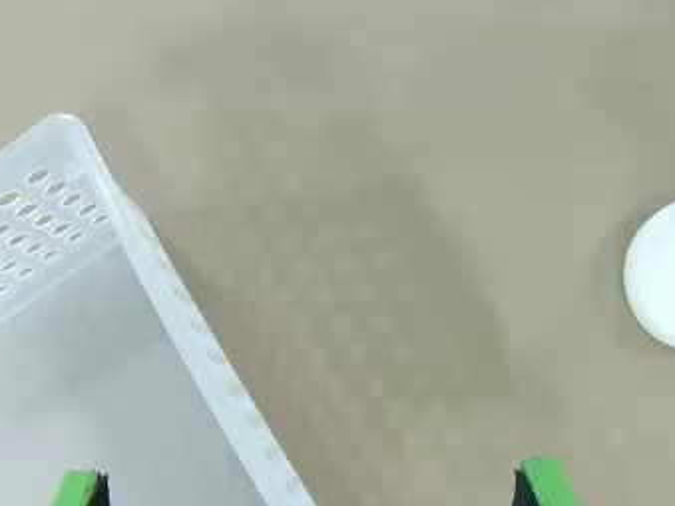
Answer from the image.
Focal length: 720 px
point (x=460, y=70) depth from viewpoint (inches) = 10
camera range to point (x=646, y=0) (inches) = 10
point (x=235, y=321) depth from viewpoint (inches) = 10
